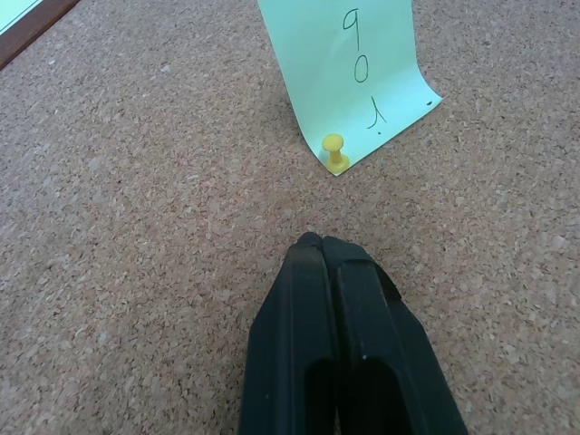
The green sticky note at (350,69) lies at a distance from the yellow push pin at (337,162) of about 33 millimeters.
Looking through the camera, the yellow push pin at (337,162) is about 121 millimeters away.
